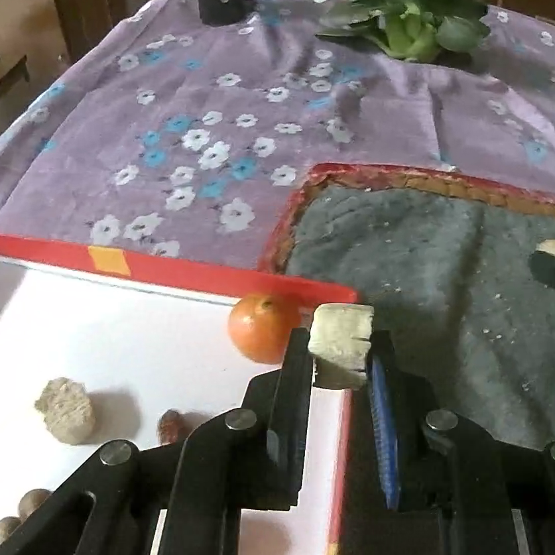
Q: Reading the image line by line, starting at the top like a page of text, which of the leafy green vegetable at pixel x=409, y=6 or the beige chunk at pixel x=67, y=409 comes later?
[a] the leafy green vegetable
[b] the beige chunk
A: [b]
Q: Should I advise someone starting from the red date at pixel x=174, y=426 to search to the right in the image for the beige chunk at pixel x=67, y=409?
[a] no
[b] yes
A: [a]
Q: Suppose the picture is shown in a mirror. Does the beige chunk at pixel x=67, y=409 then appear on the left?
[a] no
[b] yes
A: [a]
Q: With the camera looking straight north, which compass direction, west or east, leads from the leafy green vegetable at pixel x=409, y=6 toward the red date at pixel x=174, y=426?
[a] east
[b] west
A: [b]
